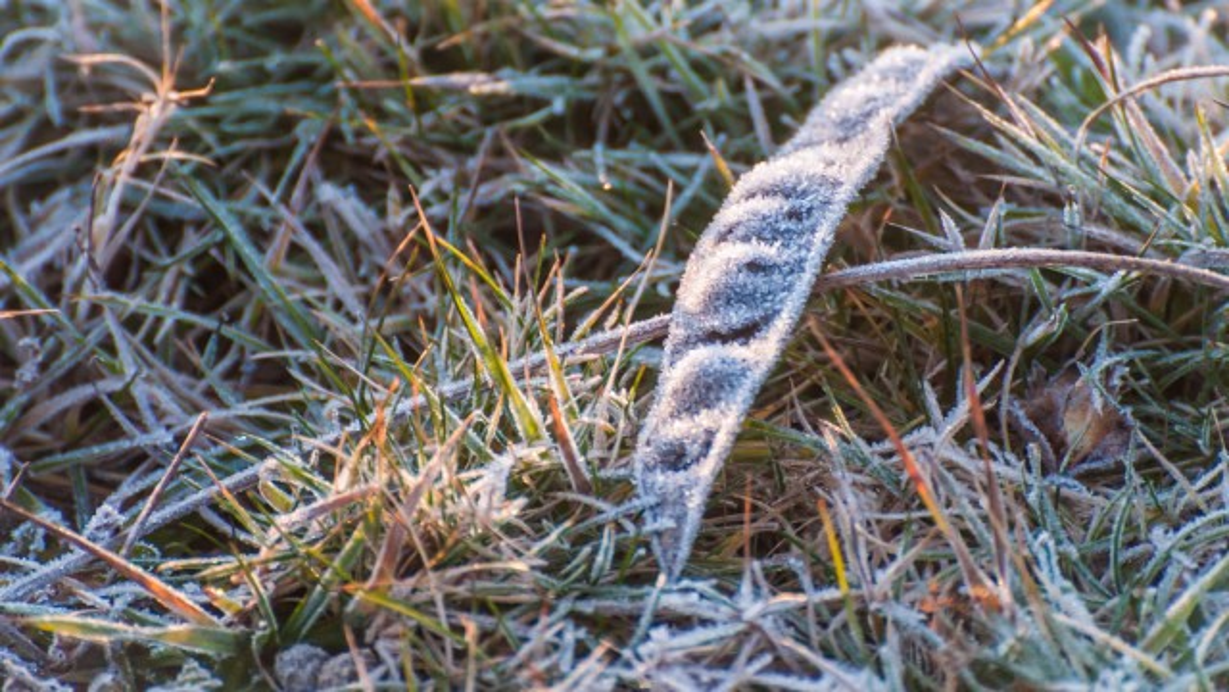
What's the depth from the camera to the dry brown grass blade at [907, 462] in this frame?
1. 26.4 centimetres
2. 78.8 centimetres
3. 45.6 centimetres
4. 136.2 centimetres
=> 1
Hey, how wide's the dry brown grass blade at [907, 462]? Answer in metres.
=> 0.002 metres
